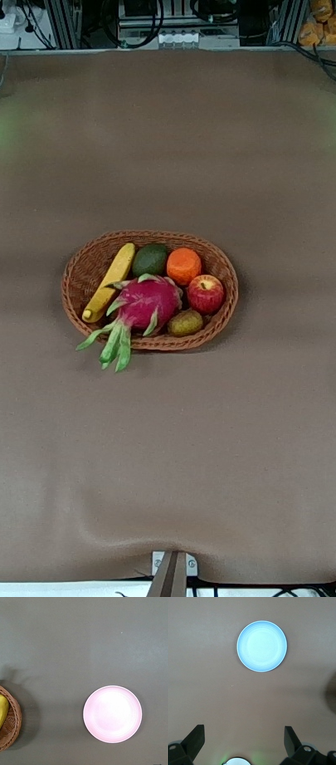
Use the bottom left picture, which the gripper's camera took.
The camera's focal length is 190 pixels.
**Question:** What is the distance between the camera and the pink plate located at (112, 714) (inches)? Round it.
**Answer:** 25 inches

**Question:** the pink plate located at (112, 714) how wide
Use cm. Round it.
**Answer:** 20 centimeters

